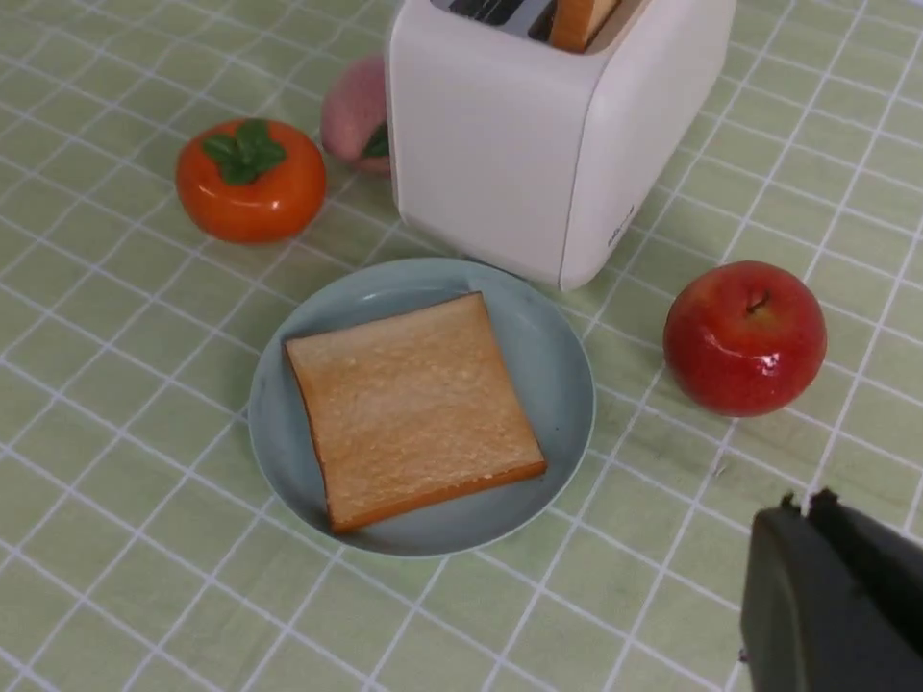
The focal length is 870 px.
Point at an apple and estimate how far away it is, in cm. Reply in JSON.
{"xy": [746, 320], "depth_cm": 43.2}
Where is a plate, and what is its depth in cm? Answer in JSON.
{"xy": [395, 286], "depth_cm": 52.3}
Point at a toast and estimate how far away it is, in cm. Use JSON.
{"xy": [426, 440], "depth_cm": 44.0}
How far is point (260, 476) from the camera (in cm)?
47.1
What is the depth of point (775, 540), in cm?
9.9
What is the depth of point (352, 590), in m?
0.43
